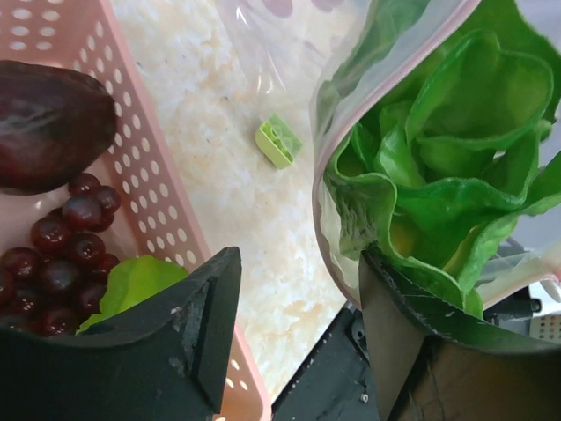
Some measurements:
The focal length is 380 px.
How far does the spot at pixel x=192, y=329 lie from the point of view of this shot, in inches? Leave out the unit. 3.4
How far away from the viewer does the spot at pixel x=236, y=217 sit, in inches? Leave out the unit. 13.8
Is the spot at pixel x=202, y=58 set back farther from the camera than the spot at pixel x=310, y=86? No.
